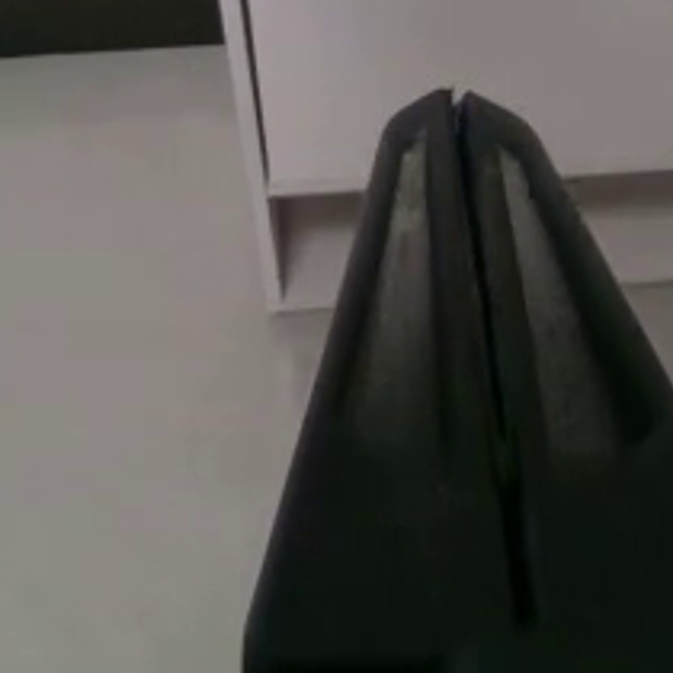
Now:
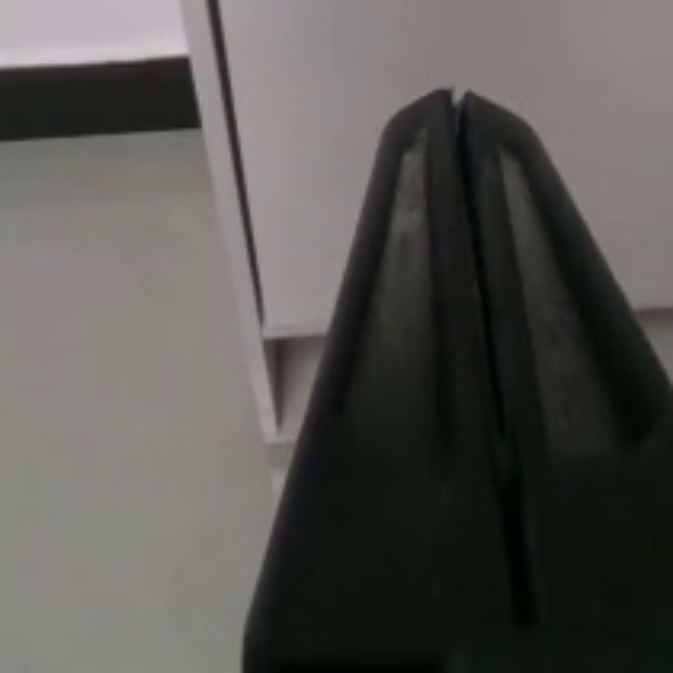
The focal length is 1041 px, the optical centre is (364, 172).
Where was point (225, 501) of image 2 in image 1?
[240, 364]
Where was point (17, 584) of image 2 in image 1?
[51, 435]
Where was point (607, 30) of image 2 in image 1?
out of view
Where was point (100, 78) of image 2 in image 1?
out of view
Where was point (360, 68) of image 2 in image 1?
out of view
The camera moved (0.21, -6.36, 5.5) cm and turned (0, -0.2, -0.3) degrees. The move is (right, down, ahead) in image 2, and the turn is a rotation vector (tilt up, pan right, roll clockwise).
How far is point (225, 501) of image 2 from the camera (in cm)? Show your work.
Match in image 1: (240, 364)
Lens distortion: small
Corrected for the turn = (240, 364) rotated by (0, 0.2, 0.3) degrees = (243, 363)
Parallax in y = 363 - 501 = -138 px
Pixels from centre = 363 - 172 = 191 px
Depth = (focal length * move down - pixels from centre * move ahead) / parallax = (1041 * (-6.36) - 191 * 5.5) / (-138) = (-6620.76 - 1050.5) / (-138) = -7671.26 / (-138) = 55.6 cm
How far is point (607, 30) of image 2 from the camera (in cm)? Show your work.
Match in image 1: out of view, so can't triangulate
Estimated depth ≈ 33.9 cm
